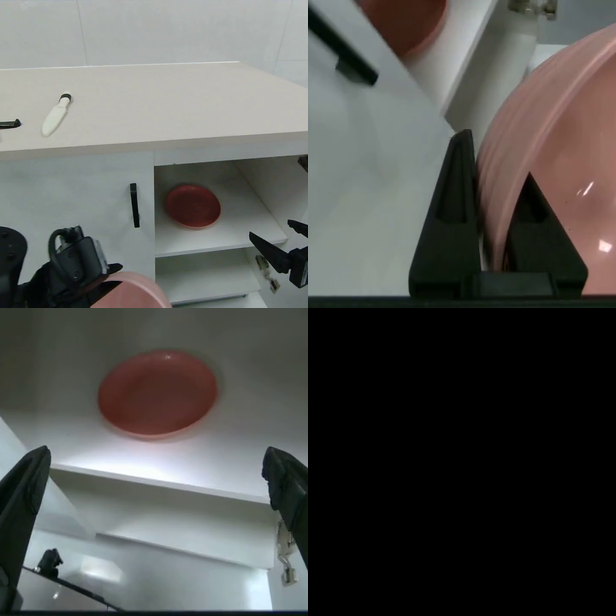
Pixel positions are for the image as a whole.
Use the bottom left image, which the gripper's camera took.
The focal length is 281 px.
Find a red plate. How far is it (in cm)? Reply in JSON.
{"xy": [157, 392], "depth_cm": 38.6}
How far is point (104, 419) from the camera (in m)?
0.38
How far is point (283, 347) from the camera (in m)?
0.38
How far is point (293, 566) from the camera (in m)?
0.42
